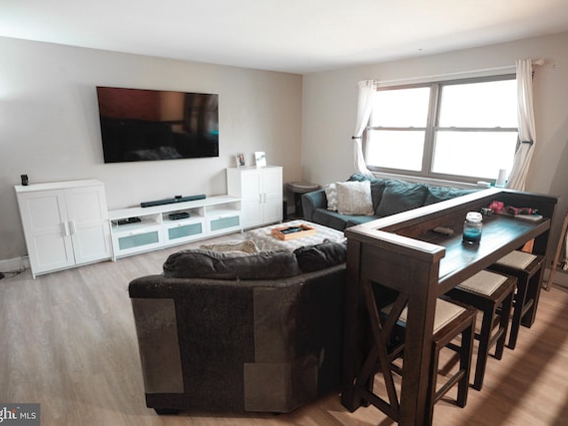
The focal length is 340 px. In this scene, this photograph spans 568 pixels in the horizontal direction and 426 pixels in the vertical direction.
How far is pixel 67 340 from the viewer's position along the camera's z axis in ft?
8.11

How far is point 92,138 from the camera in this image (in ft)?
12.9

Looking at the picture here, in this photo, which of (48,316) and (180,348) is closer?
(180,348)

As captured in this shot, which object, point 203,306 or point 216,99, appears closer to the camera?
point 203,306

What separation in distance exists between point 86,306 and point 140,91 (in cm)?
254

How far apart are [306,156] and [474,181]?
2.73 meters

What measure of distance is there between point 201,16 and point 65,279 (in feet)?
9.29

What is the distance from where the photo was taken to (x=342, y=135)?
515 cm

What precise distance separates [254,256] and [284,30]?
2.31 meters

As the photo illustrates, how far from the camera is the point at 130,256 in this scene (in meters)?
4.03

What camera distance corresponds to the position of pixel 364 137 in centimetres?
495

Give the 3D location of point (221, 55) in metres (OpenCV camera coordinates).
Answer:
(-0.76, -1.92, 4.11)

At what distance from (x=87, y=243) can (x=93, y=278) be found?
439 millimetres

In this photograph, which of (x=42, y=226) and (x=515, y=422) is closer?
(x=515, y=422)

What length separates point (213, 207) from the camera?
495 cm

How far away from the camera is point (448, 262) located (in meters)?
1.66

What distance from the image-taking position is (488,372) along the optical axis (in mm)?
2117

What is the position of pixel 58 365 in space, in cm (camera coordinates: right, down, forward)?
(-146, 99, 222)

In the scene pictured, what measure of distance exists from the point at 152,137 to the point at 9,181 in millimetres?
1520

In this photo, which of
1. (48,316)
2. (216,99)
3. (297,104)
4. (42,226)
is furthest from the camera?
(297,104)

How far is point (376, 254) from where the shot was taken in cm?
151

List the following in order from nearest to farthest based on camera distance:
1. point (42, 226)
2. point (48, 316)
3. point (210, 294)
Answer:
1. point (210, 294)
2. point (48, 316)
3. point (42, 226)

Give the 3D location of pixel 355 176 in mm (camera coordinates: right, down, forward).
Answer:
(1000, -513, 4657)
